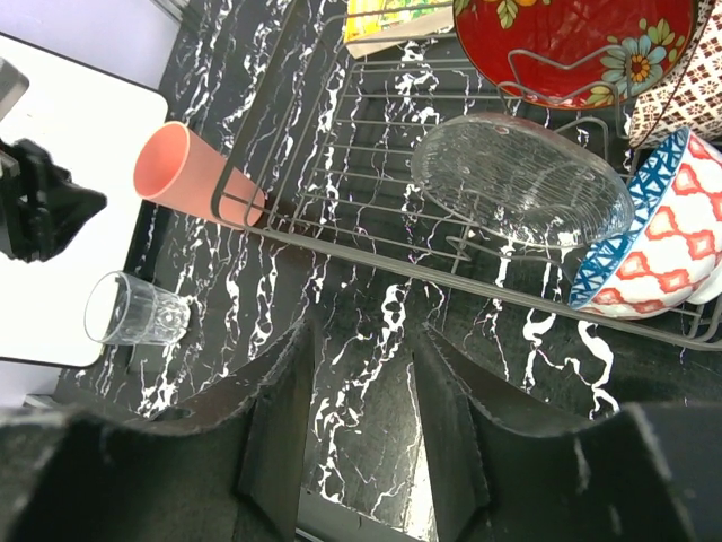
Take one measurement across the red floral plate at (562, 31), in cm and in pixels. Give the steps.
Actual span ~ 14.9 cm
Opposite edges: (467, 54), (681, 54)
Span in the image = 681 - 467 = 214 px
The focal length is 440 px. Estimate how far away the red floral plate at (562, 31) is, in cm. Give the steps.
Depth = focal length * actual span / span in the image = 440 * 14.9 / 214 = 30.6 cm
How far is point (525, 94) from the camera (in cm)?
37.0
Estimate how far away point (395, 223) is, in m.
0.439
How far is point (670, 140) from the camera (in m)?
0.258
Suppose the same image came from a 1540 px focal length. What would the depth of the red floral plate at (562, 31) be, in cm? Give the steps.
Depth = focal length * actual span / span in the image = 1540 * 14.9 / 214 = 107.2 cm
